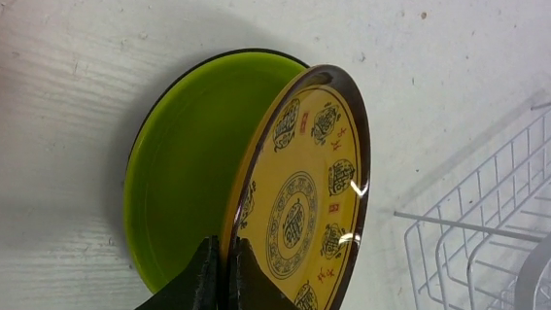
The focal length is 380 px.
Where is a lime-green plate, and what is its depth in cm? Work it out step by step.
Location: (193, 139)
Endpoints: (136, 265), (248, 49)
Span in pixels = sqrt((248 - 136)**2 + (265 - 49)**2) = 243 px
Real span ~ 11.6 cm
Distance = focal length * real span / span in pixels = 380 * 11.6 / 243 = 18.1 cm
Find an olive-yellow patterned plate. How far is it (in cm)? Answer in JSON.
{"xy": [299, 193], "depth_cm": 19.5}
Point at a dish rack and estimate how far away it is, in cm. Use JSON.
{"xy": [464, 283], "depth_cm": 40.1}
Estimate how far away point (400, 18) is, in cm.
26.7
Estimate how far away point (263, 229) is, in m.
0.174
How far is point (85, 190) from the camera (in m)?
0.181
